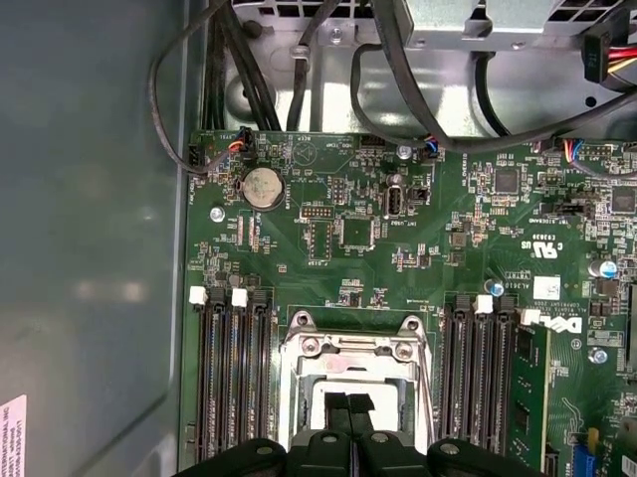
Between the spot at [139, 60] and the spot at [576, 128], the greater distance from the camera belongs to the spot at [576, 128].
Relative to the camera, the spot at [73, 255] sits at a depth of 12.1 centimetres.
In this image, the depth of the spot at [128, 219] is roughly 15.4 centimetres.
